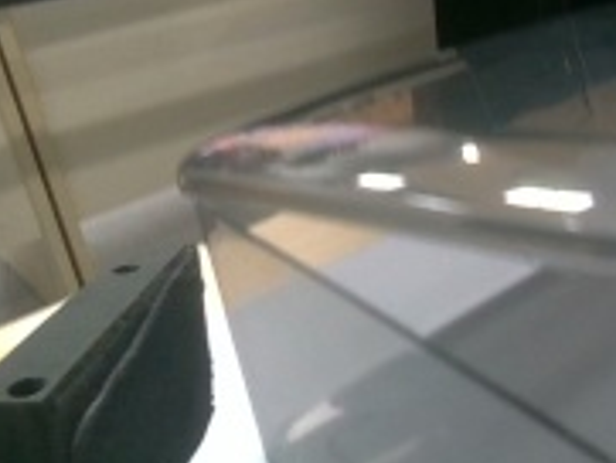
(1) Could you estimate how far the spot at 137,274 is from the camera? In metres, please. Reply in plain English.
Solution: It's 0.10 metres away.
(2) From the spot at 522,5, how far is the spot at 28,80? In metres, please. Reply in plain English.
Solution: Roughly 0.90 metres.
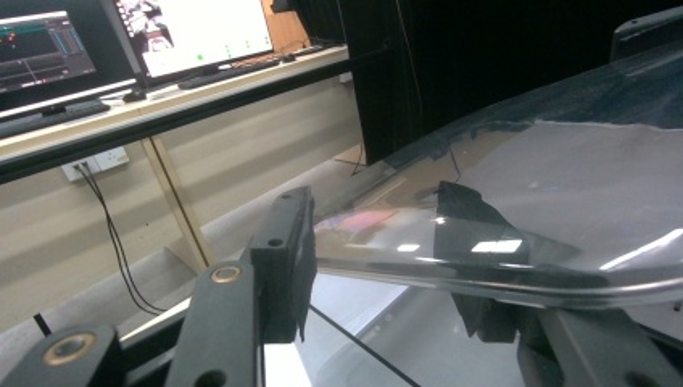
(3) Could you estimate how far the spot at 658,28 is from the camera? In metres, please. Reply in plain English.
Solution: It's 0.19 metres away.
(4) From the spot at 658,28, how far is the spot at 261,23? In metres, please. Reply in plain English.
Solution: Roughly 1.69 metres.
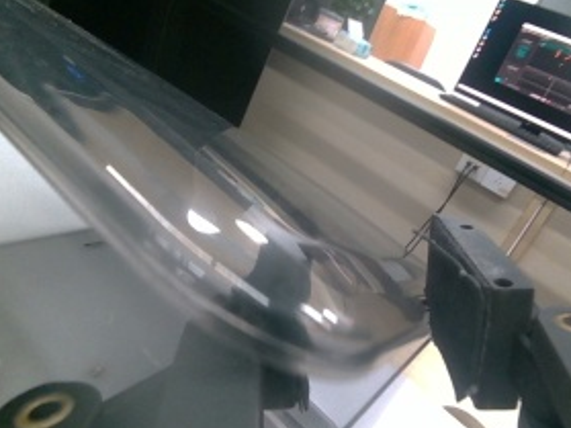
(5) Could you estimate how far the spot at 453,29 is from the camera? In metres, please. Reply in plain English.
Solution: It's 3.51 metres away.
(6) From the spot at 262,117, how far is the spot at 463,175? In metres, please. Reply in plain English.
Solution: Roughly 0.80 metres.
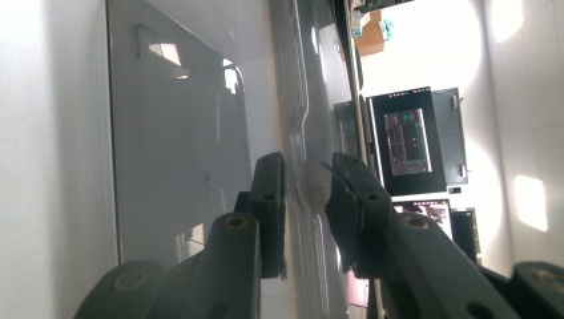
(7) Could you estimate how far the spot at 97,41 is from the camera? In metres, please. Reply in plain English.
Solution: It's 0.14 metres away.
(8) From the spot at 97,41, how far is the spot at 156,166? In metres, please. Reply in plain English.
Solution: Roughly 0.07 metres.
